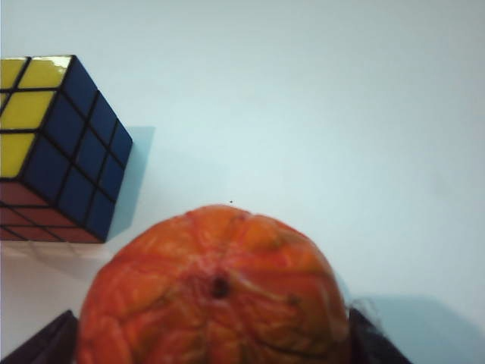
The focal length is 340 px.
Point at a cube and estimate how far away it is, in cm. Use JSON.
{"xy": [66, 144], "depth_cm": 12.9}
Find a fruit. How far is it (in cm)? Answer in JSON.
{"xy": [223, 284], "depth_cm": 7.5}
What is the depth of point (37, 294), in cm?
14.9
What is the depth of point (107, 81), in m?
0.209
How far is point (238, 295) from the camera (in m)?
0.074
